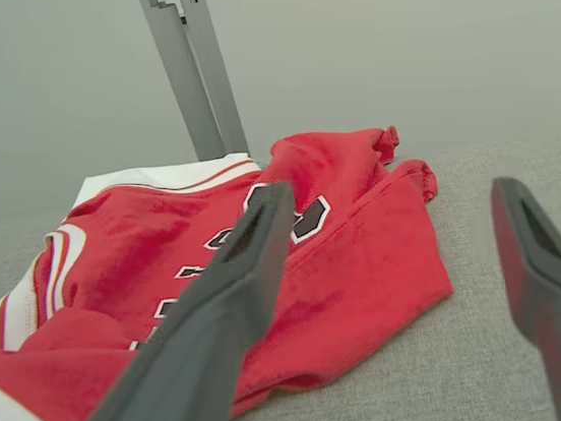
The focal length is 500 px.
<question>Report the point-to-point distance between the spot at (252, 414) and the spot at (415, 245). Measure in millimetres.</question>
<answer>119 mm</answer>
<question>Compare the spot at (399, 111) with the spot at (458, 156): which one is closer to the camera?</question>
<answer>the spot at (458, 156)</answer>
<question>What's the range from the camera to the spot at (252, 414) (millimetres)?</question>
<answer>236 mm</answer>
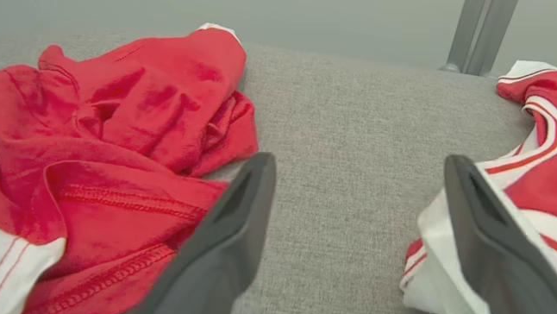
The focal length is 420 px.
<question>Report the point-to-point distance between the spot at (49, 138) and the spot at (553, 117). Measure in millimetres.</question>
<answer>294 mm</answer>
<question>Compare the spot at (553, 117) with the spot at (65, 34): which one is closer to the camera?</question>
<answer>the spot at (553, 117)</answer>
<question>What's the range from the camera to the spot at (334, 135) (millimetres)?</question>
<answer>281 mm</answer>
